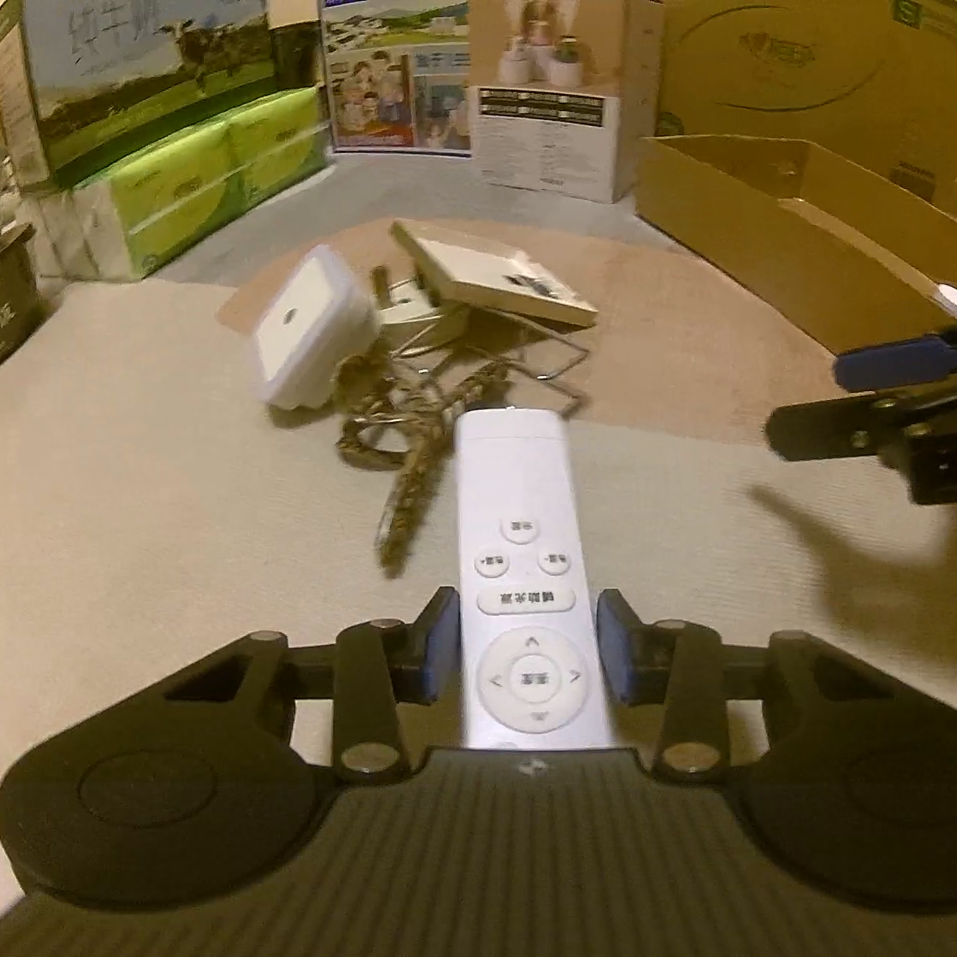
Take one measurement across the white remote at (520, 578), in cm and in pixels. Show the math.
Physical size: about 3.5 cm
Opposite edges: (459, 580), (586, 577)
Size in pixels = sqrt((586 - 459)^2 + (580 - 577)^2) = 127 px
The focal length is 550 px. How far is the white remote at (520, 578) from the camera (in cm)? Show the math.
Depth = focal length * physical size / size in pixels = 550 * 3.5 / 127 = 15.2 cm
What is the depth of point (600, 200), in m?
0.406
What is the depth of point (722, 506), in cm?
20.0
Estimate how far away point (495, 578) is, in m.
0.148
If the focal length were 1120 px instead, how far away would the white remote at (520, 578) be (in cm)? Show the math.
Depth = focal length * physical size / size in pixels = 1120 * 3.5 / 127 = 30.9 cm
